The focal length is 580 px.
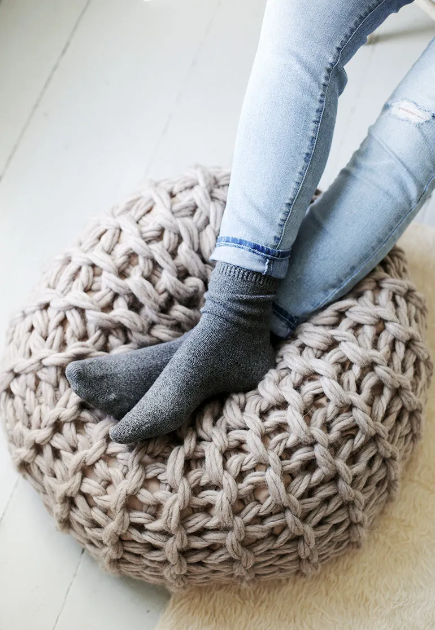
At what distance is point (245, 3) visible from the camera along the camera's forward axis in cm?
117

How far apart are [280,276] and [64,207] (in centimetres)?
50

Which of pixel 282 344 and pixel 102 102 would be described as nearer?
pixel 282 344

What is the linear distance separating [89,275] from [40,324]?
9 centimetres

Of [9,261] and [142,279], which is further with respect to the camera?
[9,261]

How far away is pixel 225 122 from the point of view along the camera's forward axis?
1110 millimetres

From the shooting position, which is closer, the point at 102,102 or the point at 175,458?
the point at 175,458

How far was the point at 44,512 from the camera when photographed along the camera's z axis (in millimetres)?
877

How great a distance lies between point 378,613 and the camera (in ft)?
2.68

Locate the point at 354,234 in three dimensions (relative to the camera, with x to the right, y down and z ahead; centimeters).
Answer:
(17, -10, 74)

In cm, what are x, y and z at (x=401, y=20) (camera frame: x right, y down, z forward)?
(36, -58, 114)

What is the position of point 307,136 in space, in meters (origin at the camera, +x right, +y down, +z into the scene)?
(0.11, -0.22, 0.71)

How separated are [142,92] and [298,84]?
0.52m

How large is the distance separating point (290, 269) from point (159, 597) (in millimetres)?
504

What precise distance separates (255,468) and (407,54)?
883 mm

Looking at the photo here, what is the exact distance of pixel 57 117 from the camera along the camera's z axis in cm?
111

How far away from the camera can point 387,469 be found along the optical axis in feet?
2.42

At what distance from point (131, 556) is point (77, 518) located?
82 millimetres

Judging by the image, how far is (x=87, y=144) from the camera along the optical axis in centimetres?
109

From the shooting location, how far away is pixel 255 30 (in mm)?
1161

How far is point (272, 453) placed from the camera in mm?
677
